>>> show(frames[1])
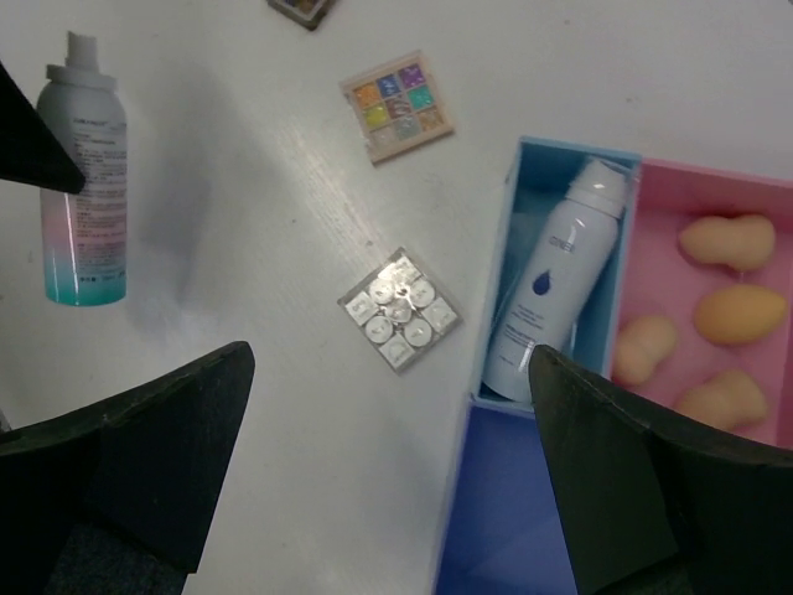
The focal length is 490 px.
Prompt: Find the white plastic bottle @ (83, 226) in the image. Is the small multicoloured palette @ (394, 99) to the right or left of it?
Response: Right

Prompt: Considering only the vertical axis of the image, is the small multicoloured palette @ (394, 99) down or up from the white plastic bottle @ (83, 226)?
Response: Up

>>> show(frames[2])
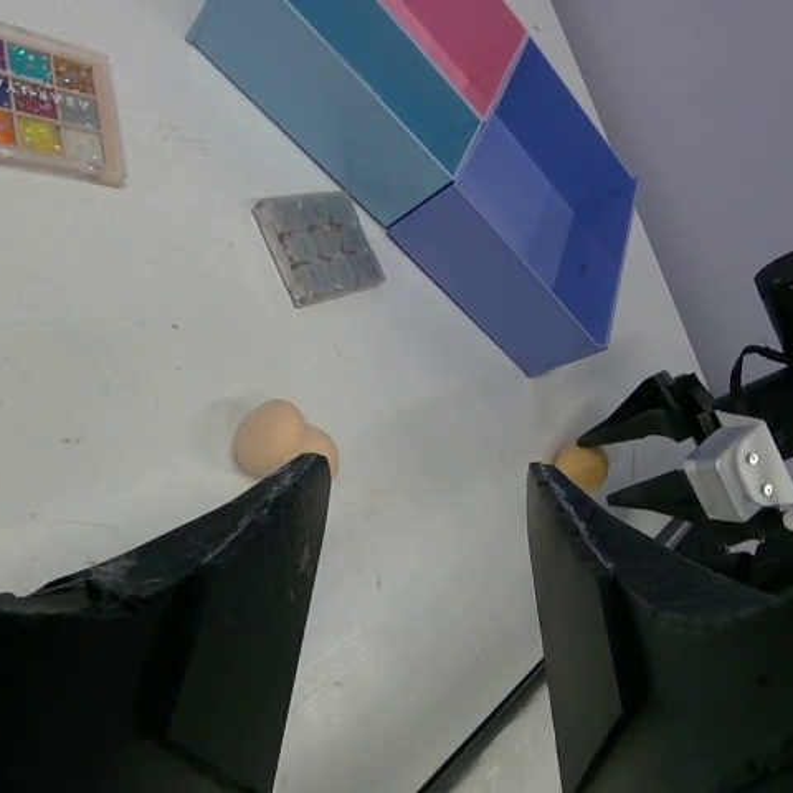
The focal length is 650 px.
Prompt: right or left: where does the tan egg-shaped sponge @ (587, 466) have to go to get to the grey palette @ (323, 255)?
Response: Left

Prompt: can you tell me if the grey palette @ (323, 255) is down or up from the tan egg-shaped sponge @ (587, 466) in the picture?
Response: Up

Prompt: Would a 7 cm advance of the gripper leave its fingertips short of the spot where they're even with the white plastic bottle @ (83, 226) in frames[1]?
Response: Yes

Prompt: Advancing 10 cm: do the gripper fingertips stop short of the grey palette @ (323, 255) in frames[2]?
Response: Yes

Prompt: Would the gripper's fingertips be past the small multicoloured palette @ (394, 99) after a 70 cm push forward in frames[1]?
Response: Yes

